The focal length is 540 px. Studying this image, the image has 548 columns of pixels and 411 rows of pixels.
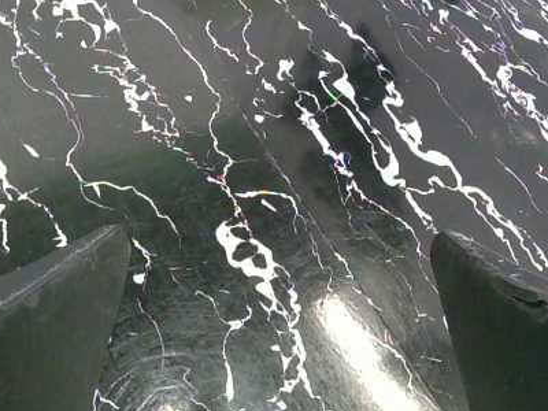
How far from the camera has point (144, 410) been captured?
264 mm

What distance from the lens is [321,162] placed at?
363 millimetres

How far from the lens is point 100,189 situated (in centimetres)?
30.5

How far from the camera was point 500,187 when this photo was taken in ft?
1.337

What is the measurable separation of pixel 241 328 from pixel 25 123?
0.556ft

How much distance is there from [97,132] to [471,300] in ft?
0.839

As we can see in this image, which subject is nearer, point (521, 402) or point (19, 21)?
point (521, 402)

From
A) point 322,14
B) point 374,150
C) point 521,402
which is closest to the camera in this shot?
point 521,402

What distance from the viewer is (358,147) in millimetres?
379

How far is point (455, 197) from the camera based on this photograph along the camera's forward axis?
0.389 metres

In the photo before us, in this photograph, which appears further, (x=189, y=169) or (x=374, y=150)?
(x=374, y=150)

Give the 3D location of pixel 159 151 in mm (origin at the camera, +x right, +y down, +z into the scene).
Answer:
(-70, -33, 327)

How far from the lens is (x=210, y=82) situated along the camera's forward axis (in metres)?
0.362

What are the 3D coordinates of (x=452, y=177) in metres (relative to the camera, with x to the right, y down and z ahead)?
(0.134, -0.021, 0.396)

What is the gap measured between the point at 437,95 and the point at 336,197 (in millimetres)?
147

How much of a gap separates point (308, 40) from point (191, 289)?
0.221 metres

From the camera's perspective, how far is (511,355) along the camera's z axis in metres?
0.102

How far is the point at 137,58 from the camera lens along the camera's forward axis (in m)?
0.352

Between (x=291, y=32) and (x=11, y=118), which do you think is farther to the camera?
(x=291, y=32)

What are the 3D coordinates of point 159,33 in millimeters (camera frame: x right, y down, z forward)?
(-79, -119, 366)

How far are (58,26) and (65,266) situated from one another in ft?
0.921

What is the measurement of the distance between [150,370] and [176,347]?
0.017 m

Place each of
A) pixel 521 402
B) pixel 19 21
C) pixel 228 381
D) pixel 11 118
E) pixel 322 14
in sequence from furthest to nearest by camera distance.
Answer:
pixel 322 14 > pixel 19 21 > pixel 11 118 > pixel 228 381 > pixel 521 402
